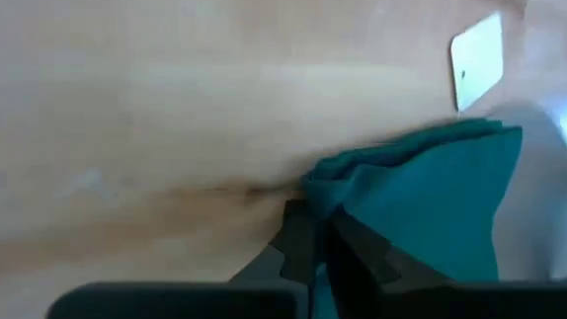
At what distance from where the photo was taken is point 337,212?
0.098m

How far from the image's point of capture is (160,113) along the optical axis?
0.078m

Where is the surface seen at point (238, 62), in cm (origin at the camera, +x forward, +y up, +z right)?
(8.7, 2.6, -1.2)

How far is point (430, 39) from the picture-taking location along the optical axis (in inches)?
5.17

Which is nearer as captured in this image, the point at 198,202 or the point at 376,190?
the point at 198,202

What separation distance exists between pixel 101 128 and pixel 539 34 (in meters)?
0.240

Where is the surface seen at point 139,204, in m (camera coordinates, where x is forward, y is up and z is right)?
(0.079, -0.011, -0.035)

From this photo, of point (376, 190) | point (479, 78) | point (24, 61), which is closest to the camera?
point (24, 61)

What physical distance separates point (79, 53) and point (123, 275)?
0.173 feet

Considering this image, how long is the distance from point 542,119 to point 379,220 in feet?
0.567

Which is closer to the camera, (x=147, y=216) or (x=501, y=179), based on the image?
(x=147, y=216)

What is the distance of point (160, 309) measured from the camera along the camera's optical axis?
3.4cm

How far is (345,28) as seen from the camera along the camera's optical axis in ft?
0.344

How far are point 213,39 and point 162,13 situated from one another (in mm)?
13

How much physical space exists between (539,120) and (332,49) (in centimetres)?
19.5

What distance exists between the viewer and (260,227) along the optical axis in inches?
3.95

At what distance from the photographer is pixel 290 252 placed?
7.0 centimetres

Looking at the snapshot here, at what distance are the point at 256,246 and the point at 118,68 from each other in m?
0.062

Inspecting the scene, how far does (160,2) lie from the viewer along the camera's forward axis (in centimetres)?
7.4

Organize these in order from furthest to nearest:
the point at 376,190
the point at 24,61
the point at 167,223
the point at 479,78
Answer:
the point at 479,78, the point at 376,190, the point at 167,223, the point at 24,61

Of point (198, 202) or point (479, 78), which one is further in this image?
point (479, 78)

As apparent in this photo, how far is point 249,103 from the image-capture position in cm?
9.1

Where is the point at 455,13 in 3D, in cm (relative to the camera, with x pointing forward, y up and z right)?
(13.9, 6.4, 7.6)
